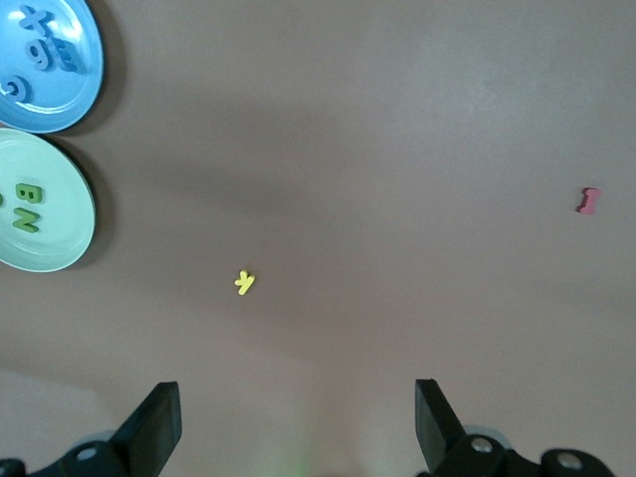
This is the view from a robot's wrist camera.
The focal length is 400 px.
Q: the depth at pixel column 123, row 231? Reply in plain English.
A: Measured from the camera, pixel column 123, row 231 is 56.8 cm away.
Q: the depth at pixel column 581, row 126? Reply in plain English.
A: Measured from the camera, pixel column 581, row 126 is 46.4 cm away.
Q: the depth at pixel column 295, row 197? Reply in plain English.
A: Measured from the camera, pixel column 295, row 197 is 52.6 cm away.
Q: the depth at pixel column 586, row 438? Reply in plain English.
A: Measured from the camera, pixel column 586, row 438 is 60.6 cm away.
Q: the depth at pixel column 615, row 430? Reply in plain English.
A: Measured from the camera, pixel column 615, row 430 is 59.6 cm away.
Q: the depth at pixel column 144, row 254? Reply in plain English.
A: Measured from the camera, pixel column 144, row 254 is 57.7 cm away.
